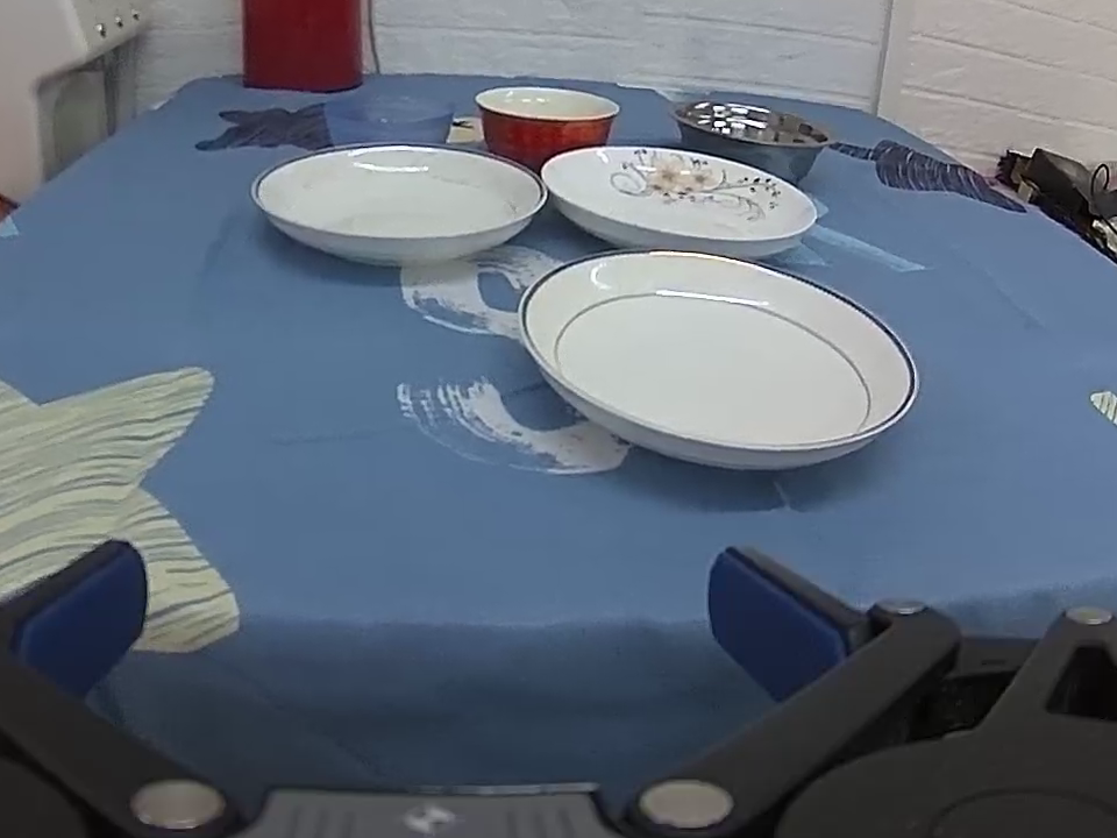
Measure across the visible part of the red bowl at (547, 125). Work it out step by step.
Physical size ~ 9.7 cm
Edge pixels: (479, 126), (609, 134)
Size in the image = sqrt((609 - 479)**2 + (134 - 126)**2) = 130 px
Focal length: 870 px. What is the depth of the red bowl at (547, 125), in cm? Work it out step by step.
Distance = focal length * physical size / size in the image = 870 * 9.7 / 130 = 64.9 cm
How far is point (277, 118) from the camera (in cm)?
81.7
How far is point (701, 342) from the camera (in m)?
0.41
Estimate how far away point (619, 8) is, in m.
1.01
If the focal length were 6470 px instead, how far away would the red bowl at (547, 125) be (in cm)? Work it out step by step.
Distance = focal length * physical size / size in the image = 6470 * 9.7 / 130 = 482.8 cm
